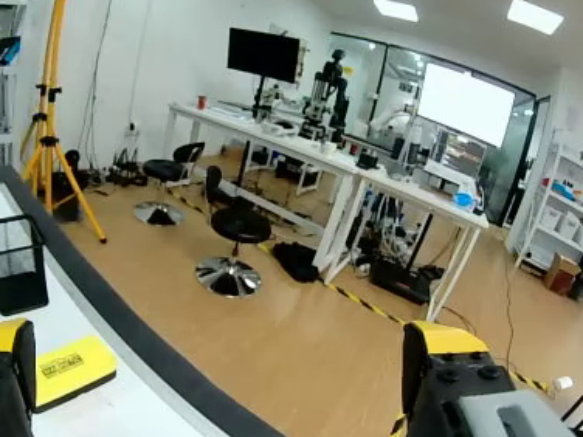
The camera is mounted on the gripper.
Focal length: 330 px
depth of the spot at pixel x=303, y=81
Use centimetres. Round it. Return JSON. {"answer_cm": 508}
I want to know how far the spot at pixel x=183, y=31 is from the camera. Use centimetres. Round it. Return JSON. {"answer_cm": 269}
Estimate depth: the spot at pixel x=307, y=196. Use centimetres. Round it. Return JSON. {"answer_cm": 356}
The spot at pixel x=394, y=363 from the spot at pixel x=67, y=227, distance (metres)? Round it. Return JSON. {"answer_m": 2.06}
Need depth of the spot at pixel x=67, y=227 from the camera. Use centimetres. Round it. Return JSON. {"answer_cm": 170}
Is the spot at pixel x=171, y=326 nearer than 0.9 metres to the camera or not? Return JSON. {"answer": false}
